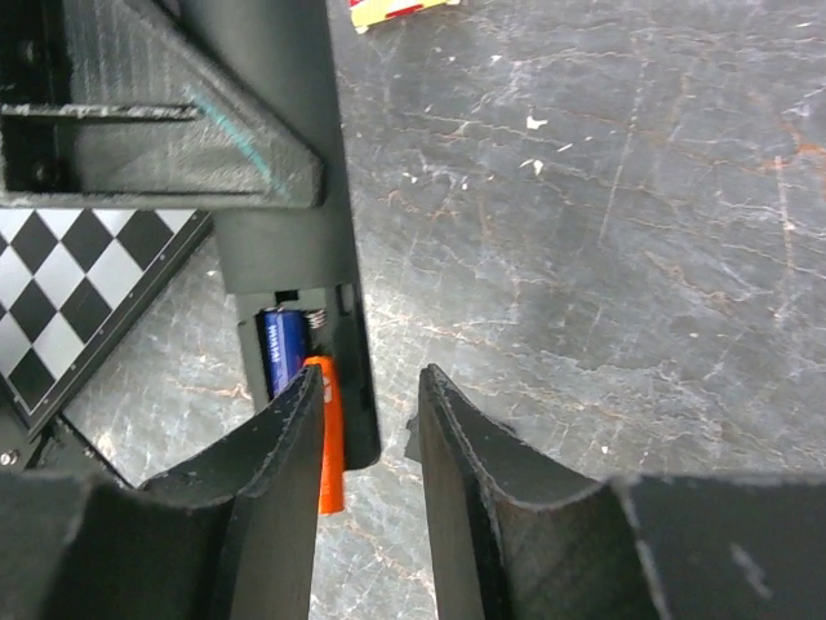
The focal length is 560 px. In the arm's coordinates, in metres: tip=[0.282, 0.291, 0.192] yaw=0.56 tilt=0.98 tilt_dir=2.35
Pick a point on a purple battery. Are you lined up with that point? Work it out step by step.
Purple battery: pixel (283, 322)
Going straight down, the gripper lands at: (471, 359)
Error right in the picture ≈ -0.023 m
Error up in the picture ≈ 0.013 m
Picture right, in the arm's axes = (cos(yaw), sin(yaw)) = (cos(0.56), sin(0.56)) = (0.847, 0.531)
Picture up, in the arm's axes = (-sin(yaw), cos(yaw)) = (-0.531, 0.847)
Move = error right × picture right + error up × picture up = -0.023 × (0.847, 0.531) + 0.013 × (-0.531, 0.847) = (-0.026, -0.001) m
New position = tip + move = (0.282, 0.291) + (-0.026, -0.001) = (0.256, 0.290) m
Length of the move = √((-0.026)² + (-0.001)²) = 0.026 m
Lined up (within 0.02 m)? 0.026 ≥ 0.02, so no
